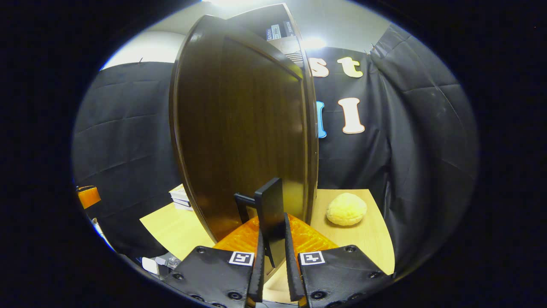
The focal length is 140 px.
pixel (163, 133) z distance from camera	0.822 m
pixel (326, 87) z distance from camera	0.859 m
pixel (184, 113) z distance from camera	0.076 m
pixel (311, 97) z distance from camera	0.272 m
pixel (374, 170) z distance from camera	0.842 m
